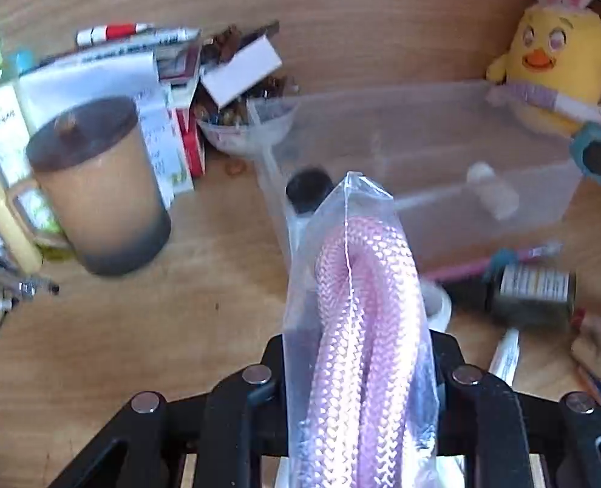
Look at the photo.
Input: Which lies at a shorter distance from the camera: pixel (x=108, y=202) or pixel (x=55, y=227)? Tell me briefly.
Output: Pixel (x=108, y=202) is closer to the camera.
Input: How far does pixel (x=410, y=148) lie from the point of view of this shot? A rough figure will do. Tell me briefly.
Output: Somewhere near 15 inches.
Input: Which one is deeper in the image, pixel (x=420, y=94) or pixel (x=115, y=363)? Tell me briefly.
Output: Pixel (x=420, y=94) is more distant.
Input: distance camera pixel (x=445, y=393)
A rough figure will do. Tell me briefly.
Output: Roughly 3 inches from the viewpoint.
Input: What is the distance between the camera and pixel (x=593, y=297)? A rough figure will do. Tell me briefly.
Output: It's about 9 inches away.
